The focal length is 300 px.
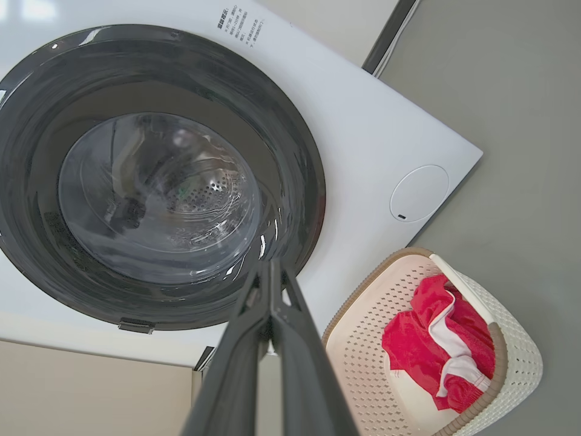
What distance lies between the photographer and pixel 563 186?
421 mm

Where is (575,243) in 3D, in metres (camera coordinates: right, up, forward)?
(0.362, -0.032, 0.393)

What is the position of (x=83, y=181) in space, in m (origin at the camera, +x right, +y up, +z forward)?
(-0.299, 0.053, 0.406)

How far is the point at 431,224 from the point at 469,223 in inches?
2.88

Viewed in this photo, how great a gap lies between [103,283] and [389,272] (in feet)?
1.560

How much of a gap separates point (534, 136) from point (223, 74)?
0.467m

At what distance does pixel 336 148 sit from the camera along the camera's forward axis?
1.451ft

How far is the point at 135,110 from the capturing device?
13.70 inches

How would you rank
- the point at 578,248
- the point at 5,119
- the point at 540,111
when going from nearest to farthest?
the point at 5,119 < the point at 578,248 < the point at 540,111

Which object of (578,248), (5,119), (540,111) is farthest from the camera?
(540,111)

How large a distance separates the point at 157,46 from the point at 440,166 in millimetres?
447

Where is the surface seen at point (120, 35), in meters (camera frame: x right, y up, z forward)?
(-0.178, 0.191, 0.293)

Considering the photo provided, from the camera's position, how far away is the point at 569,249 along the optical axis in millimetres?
398

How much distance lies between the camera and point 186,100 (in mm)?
351

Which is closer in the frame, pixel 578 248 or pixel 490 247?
pixel 578 248

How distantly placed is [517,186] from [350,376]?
406mm

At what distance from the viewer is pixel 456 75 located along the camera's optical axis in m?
0.626

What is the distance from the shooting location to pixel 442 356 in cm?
44.9

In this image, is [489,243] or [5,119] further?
[489,243]

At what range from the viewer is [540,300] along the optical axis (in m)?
0.410

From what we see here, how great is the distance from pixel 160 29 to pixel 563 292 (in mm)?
574

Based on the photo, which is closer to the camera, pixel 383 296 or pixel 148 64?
pixel 148 64

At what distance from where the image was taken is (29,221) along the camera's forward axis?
15.15 inches
